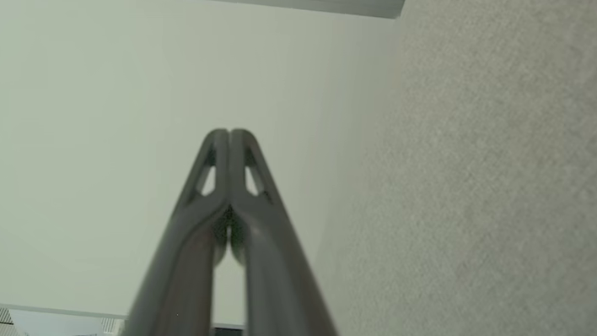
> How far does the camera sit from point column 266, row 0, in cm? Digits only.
63.6
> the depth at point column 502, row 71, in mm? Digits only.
230
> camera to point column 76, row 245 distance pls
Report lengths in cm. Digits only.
101.0
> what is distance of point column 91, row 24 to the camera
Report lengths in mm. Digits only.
644
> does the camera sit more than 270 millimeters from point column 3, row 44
Yes
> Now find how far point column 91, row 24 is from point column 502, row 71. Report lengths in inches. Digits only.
25.6
